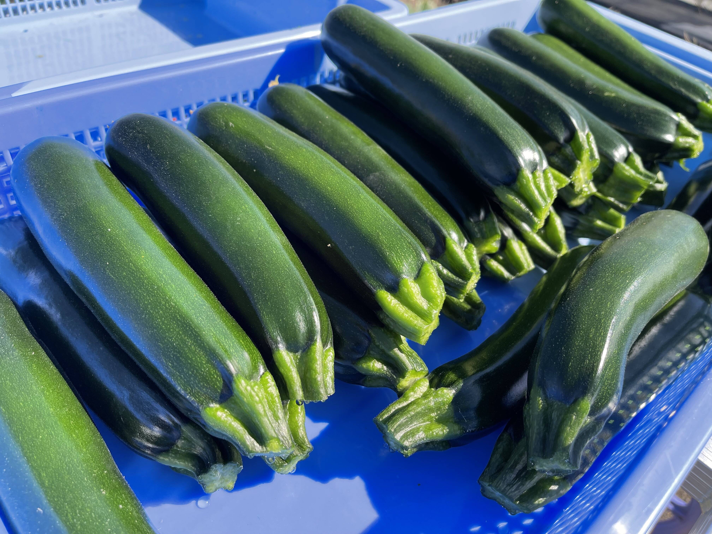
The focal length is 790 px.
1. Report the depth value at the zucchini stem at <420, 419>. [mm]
409 mm.
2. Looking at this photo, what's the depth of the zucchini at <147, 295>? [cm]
37.2 cm.
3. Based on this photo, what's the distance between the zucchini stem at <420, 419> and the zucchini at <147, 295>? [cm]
15.1 cm.
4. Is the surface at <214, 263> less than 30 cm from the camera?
No.
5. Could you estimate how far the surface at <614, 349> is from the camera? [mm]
395 mm.
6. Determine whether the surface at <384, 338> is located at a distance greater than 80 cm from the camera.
No.
